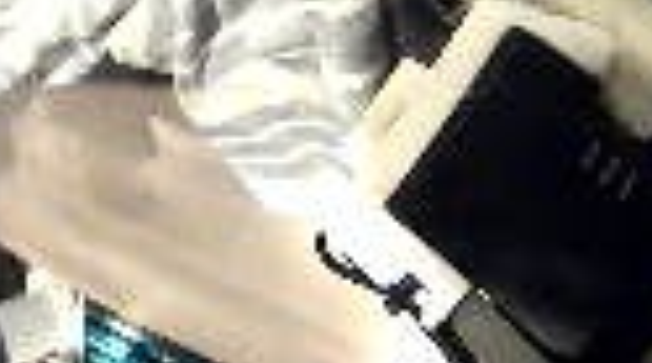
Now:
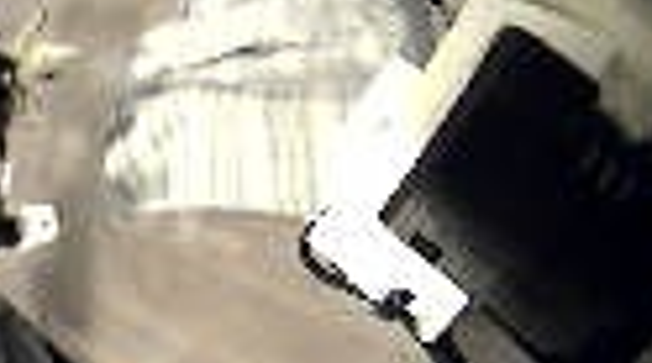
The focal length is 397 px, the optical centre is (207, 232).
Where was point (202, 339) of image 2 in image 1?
[65, 139]
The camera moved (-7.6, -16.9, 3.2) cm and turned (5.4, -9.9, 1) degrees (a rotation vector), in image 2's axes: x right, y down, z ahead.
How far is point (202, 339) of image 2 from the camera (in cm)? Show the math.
In image 1: (65, 139)
Lens distortion: too large to triangulate
Estimated depth ≈ 40.5 cm
